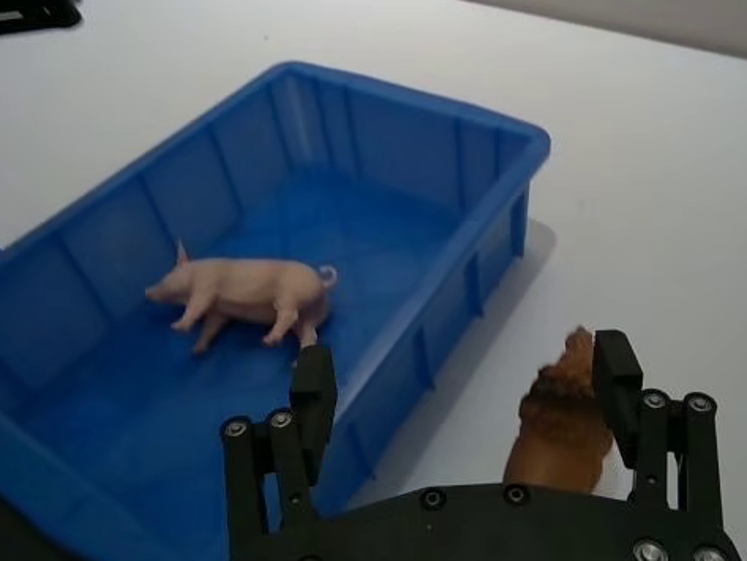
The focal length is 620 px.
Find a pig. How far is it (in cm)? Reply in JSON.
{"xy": [281, 294], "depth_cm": 29.2}
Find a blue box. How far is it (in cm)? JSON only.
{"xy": [81, 408], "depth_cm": 28.5}
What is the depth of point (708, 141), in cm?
41.6
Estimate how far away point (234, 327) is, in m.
0.315
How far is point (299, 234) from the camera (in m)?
0.363
